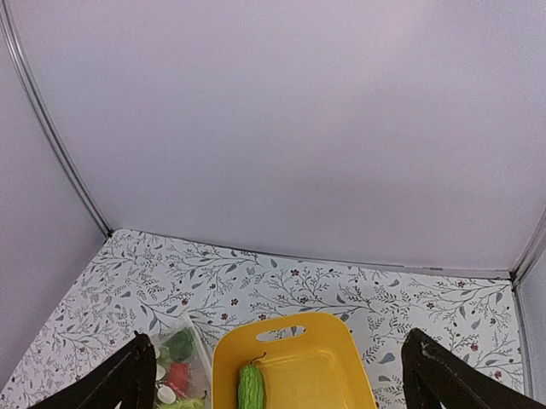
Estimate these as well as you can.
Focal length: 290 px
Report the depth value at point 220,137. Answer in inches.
The depth is 20.5 in.
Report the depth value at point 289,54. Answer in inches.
The depth is 15.4 in.
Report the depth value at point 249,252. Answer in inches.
The depth is 27.4 in.
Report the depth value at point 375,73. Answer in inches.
The depth is 14.7 in.
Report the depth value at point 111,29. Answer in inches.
The depth is 16.7 in.
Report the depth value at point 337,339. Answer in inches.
The depth is 16.7 in.
